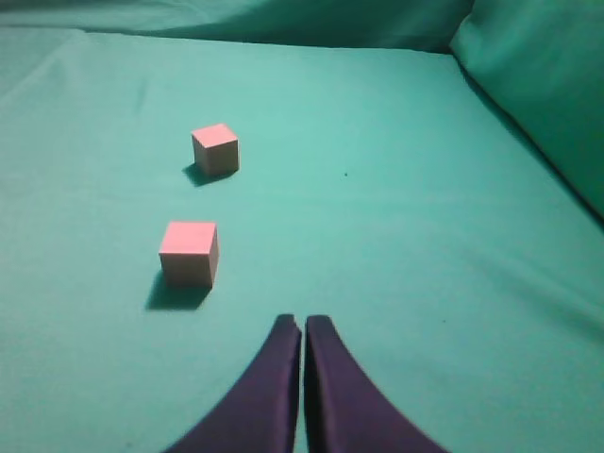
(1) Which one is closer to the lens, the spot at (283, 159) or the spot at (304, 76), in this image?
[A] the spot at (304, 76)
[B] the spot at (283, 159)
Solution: [B]
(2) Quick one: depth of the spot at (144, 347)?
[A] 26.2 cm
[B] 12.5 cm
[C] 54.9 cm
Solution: [A]
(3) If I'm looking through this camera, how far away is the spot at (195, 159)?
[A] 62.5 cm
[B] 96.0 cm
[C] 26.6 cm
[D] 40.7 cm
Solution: [D]
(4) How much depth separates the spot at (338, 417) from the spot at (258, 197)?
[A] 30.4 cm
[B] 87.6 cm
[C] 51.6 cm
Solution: [A]
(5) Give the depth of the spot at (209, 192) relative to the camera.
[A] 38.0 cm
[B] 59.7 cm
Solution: [A]
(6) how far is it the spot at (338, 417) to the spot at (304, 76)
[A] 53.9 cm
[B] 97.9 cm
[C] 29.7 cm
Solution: [A]
